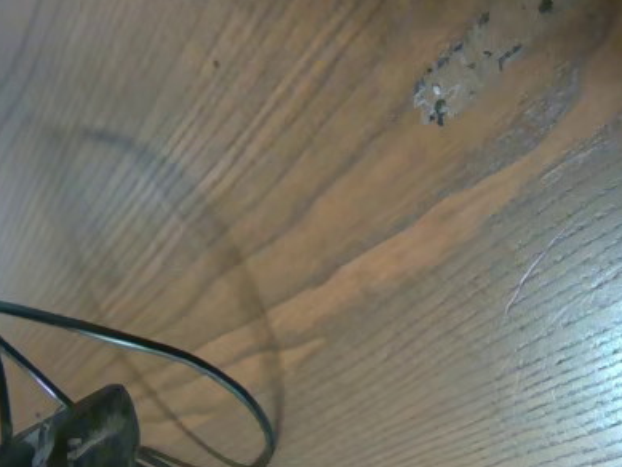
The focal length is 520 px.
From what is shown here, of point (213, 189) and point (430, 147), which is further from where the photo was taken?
point (213, 189)

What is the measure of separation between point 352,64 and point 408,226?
5.9cm

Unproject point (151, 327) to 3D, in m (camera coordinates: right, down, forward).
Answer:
(-0.087, 0.052, 0.299)

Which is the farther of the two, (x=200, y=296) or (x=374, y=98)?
(x=200, y=296)

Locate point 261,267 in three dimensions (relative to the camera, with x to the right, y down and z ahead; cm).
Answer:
(-2.1, 1.5, 23.4)

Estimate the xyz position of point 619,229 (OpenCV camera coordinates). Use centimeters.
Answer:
(9.0, -0.1, 14.0)

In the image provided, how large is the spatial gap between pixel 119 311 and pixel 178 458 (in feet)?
0.320

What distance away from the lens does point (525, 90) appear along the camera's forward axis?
146mm

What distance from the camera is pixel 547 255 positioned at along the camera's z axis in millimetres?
155

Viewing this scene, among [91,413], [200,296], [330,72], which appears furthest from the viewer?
[200,296]

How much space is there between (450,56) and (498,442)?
0.139 meters

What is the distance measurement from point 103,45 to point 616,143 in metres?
0.223

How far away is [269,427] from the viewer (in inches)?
10.28

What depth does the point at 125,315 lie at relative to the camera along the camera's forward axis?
31.1 centimetres

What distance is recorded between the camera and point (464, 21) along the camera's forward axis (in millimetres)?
151

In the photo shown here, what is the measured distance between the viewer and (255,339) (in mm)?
251

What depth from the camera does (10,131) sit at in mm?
325

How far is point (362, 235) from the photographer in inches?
7.72

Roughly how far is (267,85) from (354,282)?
8.3 cm

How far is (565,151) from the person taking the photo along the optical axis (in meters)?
0.144

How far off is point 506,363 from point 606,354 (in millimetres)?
34

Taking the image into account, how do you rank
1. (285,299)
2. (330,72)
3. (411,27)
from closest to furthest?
(411,27), (330,72), (285,299)

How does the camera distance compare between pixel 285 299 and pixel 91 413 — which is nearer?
pixel 91 413
